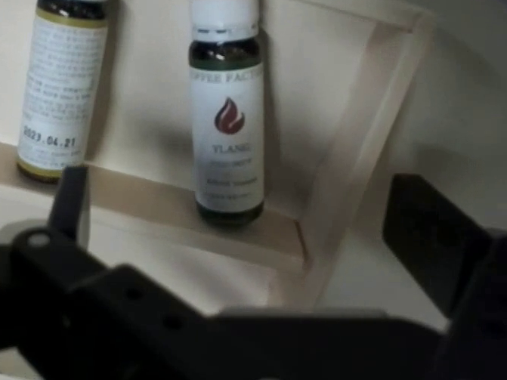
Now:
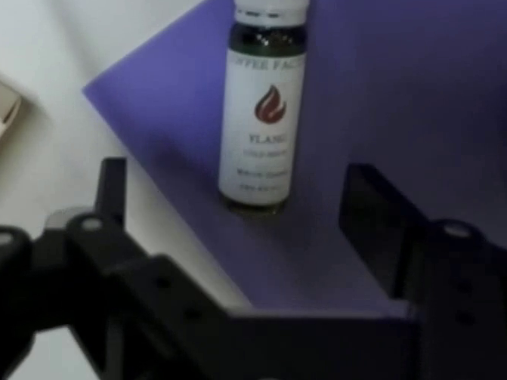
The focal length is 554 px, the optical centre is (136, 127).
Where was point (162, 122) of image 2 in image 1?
out of view
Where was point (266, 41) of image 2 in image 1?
moved
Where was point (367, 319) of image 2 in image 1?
on the gripper
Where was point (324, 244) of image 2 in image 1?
out of view
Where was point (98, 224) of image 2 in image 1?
on the gripper
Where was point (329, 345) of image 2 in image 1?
on the gripper
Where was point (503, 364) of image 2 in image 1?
on the gripper
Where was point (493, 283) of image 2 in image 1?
on the gripper
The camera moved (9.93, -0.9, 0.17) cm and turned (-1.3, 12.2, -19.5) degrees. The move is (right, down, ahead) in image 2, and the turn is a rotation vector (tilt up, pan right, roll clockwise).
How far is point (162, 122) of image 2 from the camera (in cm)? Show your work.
Same point in image 1: out of view, so can't triangulate
Estimated depth ≈ 19.7 cm
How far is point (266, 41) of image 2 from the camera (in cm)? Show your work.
Same point in image 1: it moved, so can't triangulate
Estimated depth ≈ 17.2 cm
